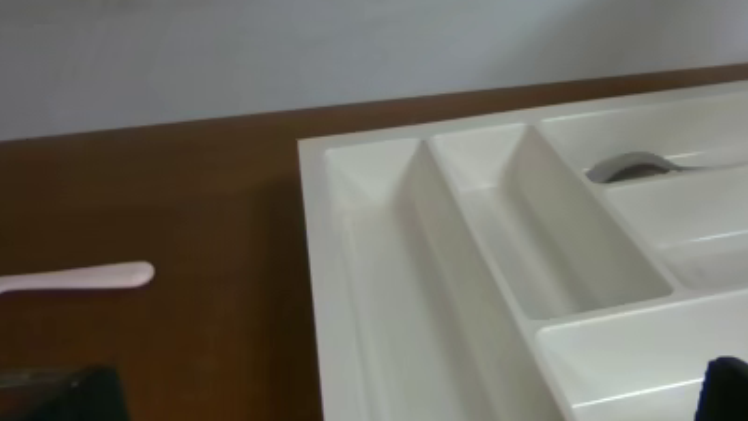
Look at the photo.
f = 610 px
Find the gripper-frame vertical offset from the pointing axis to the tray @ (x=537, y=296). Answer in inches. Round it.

The TCP, moving up or down in the gripper's own frame to center on the tray @ (x=537, y=296), needs to go 6 inches down.

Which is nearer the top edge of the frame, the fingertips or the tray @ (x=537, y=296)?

The tray @ (x=537, y=296) is nearer the top of the frame than the fingertips.

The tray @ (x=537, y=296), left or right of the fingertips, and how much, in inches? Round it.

The lateral offset of the tray @ (x=537, y=296) from the gripper fingertips is 3 inches to the right.

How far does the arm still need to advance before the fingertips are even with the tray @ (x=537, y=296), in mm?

Depth-wise, along the approach, the tray @ (x=537, y=296) lies in front of the fingers by 223 millimetres.

